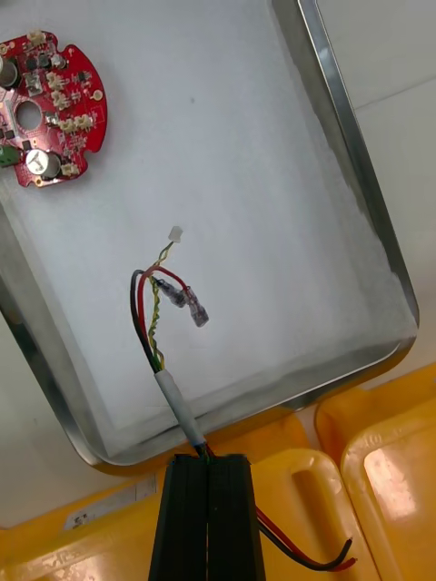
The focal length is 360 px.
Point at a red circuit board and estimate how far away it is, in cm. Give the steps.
Location: (74, 87)
Edges: (53, 34), (53, 183)
Apparent span = 183 − 34 = 149 px
Physical span ≈ 9.1 cm
Distance from the camera = focal length × physical span / apparent span = 360 × 9.1 / 149 = 22.0 cm
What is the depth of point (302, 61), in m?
0.236
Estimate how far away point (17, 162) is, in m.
0.240
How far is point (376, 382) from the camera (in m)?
0.285
